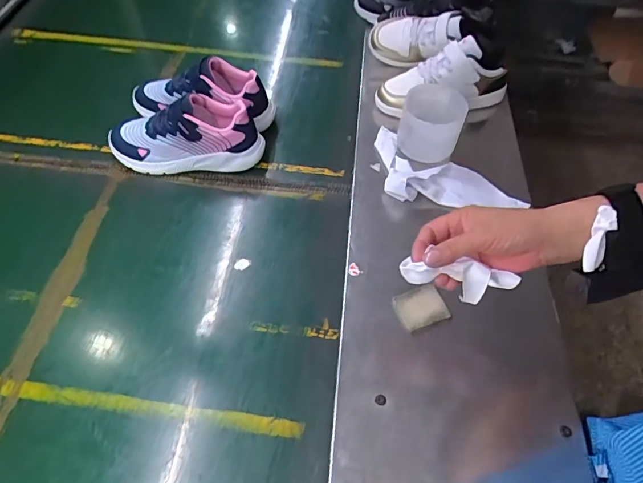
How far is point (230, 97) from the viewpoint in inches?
27.10

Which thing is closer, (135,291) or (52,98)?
(135,291)

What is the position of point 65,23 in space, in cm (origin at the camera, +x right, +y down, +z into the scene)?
(-61.6, -52.4, 105.9)

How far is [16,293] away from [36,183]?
183 millimetres

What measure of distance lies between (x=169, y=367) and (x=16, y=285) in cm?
25.9

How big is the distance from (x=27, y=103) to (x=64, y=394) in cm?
61.2

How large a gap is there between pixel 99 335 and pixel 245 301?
186 mm

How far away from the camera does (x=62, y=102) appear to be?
0.845m

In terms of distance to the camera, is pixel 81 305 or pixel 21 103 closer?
pixel 81 305

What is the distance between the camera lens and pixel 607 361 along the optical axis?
1.196m

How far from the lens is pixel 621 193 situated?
353mm

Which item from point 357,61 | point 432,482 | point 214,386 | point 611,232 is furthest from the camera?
point 357,61

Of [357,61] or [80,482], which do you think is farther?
[357,61]

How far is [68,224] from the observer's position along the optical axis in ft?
2.126

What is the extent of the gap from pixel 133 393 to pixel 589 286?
19.52 inches

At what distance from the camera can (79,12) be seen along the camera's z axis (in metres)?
1.053

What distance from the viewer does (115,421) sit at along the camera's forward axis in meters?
0.493

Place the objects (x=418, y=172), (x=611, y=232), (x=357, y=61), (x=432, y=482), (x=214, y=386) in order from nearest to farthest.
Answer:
(x=611, y=232)
(x=432, y=482)
(x=214, y=386)
(x=418, y=172)
(x=357, y=61)

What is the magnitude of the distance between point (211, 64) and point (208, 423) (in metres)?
0.519

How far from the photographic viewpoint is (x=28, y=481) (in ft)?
1.488

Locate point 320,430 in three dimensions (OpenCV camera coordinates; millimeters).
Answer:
(-1, 211, 493)

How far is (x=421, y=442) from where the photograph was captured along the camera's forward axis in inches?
18.28

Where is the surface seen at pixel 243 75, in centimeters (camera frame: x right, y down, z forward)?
(-12.6, -26.7, 70.8)
